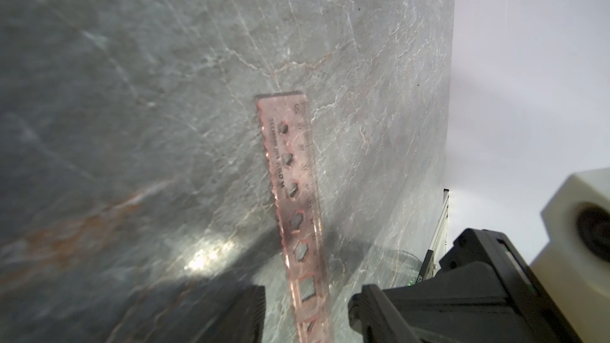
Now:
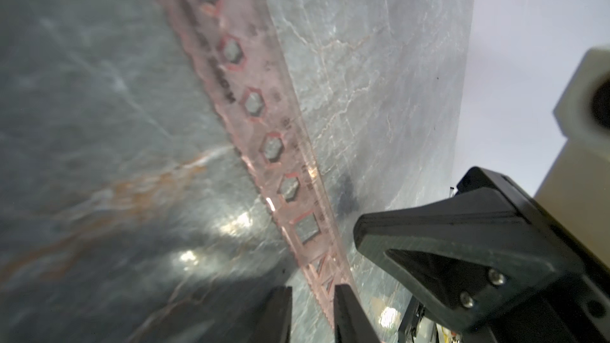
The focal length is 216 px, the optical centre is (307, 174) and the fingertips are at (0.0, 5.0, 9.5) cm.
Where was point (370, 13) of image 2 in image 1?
[330, 31]
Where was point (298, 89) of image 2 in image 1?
[250, 114]
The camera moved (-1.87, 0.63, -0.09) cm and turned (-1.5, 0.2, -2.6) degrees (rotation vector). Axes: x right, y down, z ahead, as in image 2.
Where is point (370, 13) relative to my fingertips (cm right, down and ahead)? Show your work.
Match in image 1: (330, 31)
Lens distortion: small
Corrected for the turn = (330, 31) rotated by (1.5, -0.2, 2.6) degrees = (336, 24)
Disparity in x = 336 − 370 = -34 px
Pixels from centre = 336 − 307 = 29 px
Depth = (focal length × move right − pixels from centre × move ahead) ÷ disparity = (216 × (-1.87) − 29 × (-0.09)) ÷ (-34) = (-403.92 − (-2.61)) ÷ (-34) = -401.31 ÷ (-34) = 11.8 cm
Right of the camera ≈ 3.5 cm
Down from the camera ≈ -8.2 cm
From the fingertips = (right, down, depth) − fingertips = (3.5, -8.2, 11.8) − (0.0, 5.0, 9.5) = (3.5, -13.2, 2.3) cm
If I closed now, would that point be between the fingertips? no
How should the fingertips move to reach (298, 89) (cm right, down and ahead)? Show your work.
Match in image 1: (250, 114)
Lens distortion: small
Corrected for the turn = (250, 114) rotated by (1.5, -0.2, 2.6) degrees = (252, 105)
Disparity in x = 252 − 298 = -46 px
Pixels from centre = 252 − 307 = -55 px
Depth = (focal length × move right − pixels from centre × move ahead) ÷ disparity = (216 × (-1.87) − (-55) × (-0.09)) ÷ (-46) = (-403.92 − 4.95) ÷ (-46) = -408.87 ÷ (-46) = 8.9 cm
Right of the camera ≈ -0.3 cm
Down from the camera ≈ -3.3 cm
From the fingertips = (right, down, depth) − fingertips = (-0.3, -3.3, 8.9) − (0.0, 5.0, 9.5) = (-0.3, -8.3, -0.6) cm
If I closed now, would that point be between the fingertips? no
